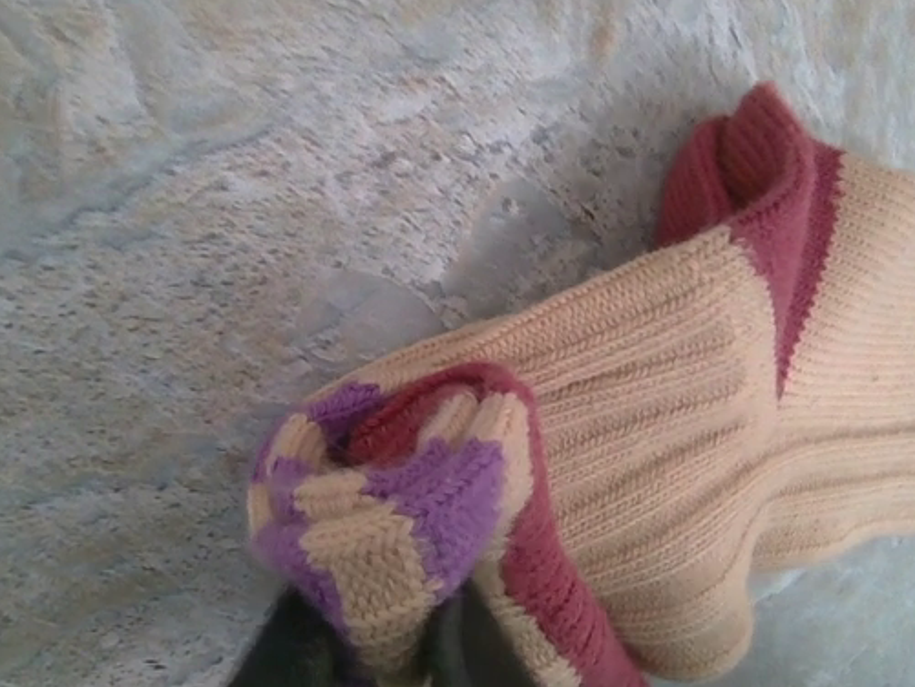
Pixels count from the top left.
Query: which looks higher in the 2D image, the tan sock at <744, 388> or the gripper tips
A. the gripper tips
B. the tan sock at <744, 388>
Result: B. the tan sock at <744, 388>
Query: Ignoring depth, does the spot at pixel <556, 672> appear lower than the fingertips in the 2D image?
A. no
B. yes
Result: B. yes
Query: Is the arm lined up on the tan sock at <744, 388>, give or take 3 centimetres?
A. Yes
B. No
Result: B. No
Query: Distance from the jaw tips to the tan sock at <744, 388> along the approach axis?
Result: 2.3 centimetres
